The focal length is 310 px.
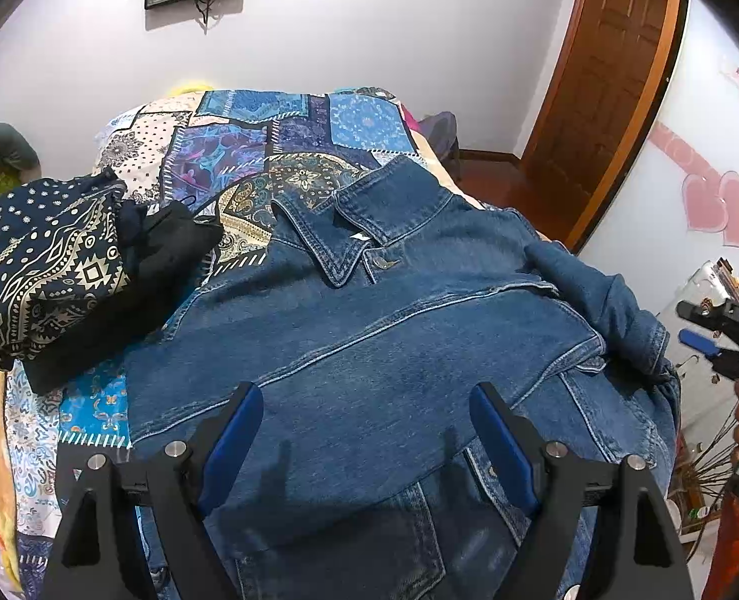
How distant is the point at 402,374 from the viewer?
18.5 cm

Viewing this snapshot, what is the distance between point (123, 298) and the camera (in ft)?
0.678

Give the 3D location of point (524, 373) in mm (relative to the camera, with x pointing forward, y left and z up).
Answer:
(171, -97, -45)

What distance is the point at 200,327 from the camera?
239mm

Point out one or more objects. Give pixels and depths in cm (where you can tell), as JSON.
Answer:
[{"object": "wooden door", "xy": [611, 83]}, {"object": "patchwork bed cover", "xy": [245, 143]}, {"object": "folded dark patterned garment", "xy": [45, 263]}, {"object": "blue denim jacket", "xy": [365, 343], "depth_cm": 20.8}, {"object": "black garment", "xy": [165, 253], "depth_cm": 25.0}]

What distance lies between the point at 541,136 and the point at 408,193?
205.8 centimetres

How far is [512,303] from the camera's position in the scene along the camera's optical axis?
227 mm

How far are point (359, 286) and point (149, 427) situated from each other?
0.215m

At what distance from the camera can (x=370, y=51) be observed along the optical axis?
110.6cm

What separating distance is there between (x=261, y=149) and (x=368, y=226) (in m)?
0.238

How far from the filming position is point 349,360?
202 millimetres

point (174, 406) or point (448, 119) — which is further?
point (448, 119)

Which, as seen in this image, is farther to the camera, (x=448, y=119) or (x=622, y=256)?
(x=448, y=119)

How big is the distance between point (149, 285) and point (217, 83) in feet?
4.125

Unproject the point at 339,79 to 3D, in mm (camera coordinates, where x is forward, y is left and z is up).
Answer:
(1183, 140, 1053)

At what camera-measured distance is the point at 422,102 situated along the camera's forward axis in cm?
143.9

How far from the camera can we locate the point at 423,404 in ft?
0.562
